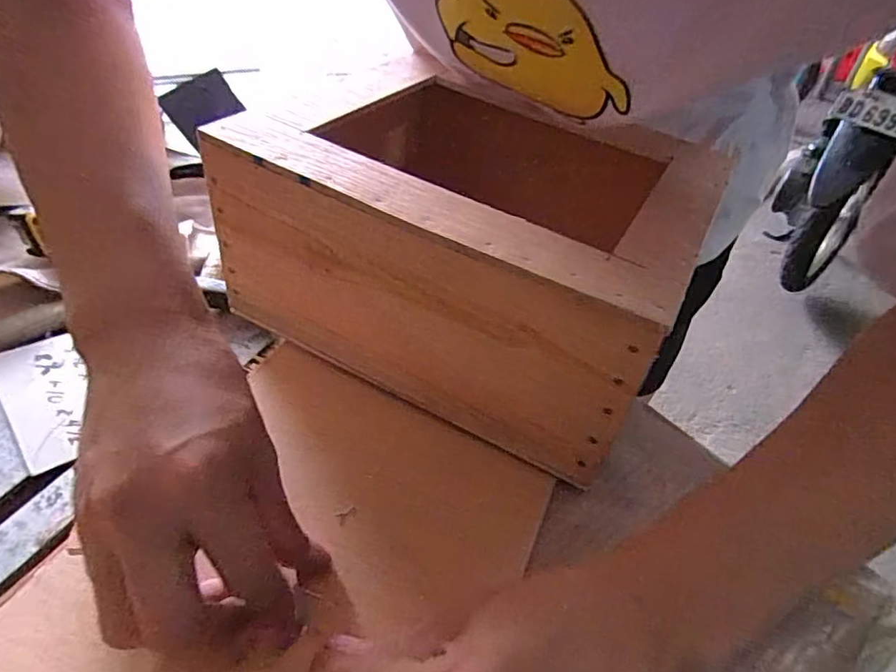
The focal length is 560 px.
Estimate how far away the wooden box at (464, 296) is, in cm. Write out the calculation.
Opposite edges: (201, 129), (679, 306)
Real size ~ 34.1 cm
Size in pixels = sqrt((679 - 201)**2 + (306 - 129)**2) = 510 px
Depth = focal length * real size / size in pixels = 560 * 34.1 / 510 = 37.4 cm
